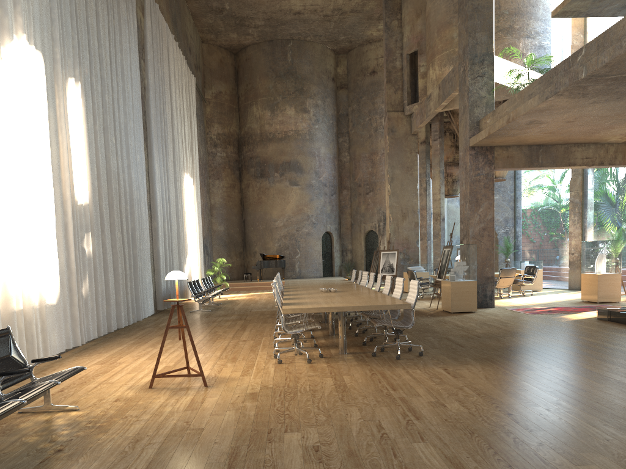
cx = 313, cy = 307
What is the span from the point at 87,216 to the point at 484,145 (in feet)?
29.1

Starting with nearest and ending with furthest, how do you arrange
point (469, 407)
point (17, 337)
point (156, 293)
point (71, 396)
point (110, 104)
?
point (469, 407) < point (71, 396) < point (17, 337) < point (110, 104) < point (156, 293)

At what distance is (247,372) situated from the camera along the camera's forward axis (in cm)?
657

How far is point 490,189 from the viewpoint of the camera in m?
12.8

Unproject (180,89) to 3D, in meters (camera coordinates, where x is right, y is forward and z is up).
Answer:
(-4.55, 18.48, 7.49)

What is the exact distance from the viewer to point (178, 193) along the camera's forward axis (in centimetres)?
1727

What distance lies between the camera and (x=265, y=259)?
25.4 m

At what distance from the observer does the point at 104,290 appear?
988cm

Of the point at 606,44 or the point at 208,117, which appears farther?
the point at 208,117

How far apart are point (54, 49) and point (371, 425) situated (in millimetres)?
7649

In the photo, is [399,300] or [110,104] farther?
[110,104]

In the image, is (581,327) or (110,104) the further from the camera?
(110,104)

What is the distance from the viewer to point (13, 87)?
681cm

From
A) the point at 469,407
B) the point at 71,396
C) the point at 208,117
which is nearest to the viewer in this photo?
the point at 469,407

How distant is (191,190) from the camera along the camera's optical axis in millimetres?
19828

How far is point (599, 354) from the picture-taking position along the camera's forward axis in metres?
6.95

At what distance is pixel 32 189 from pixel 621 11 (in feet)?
38.1

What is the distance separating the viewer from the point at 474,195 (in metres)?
12.8

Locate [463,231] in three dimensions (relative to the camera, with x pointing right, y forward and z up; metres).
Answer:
(3.73, 13.34, 1.87)

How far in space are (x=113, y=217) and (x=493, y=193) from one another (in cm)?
859

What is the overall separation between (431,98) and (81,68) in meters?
11.0

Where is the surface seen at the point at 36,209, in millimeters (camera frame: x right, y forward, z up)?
(-3753, 7288, 1330)

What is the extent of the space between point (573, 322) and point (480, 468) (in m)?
7.59
